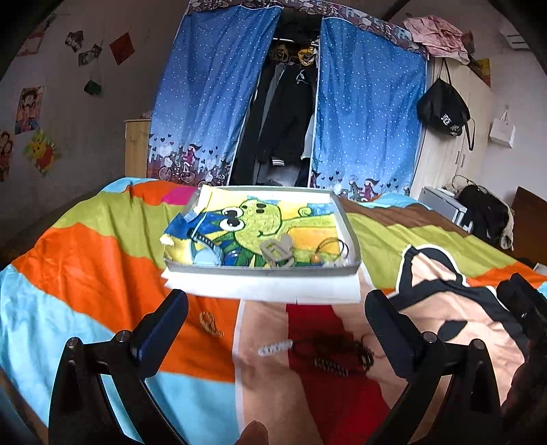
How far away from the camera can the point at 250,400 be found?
0.585 ft

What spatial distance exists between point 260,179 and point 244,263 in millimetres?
956

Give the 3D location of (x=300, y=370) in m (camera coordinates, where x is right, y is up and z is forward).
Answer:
(0.036, -0.196, 0.246)

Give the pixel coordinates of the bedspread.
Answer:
(85, 267)

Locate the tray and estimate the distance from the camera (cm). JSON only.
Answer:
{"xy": [260, 270], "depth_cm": 32.9}

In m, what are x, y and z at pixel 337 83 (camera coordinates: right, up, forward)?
(0.337, 0.784, 0.881)

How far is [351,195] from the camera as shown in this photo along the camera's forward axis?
1139 mm

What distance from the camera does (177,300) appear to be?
92mm

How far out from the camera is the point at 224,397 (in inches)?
6.93

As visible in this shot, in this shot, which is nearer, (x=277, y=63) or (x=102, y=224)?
(x=102, y=224)

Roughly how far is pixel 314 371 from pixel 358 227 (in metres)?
0.341

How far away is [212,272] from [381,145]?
3.616 ft

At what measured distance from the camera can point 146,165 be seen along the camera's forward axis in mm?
1070

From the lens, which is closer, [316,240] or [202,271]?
[202,271]

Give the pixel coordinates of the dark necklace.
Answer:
(337, 353)

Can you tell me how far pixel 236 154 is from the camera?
1117 mm

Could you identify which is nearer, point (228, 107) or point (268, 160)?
point (228, 107)

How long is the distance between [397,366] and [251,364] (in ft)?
0.755

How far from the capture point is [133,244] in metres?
0.362

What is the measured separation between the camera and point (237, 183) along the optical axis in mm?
1194
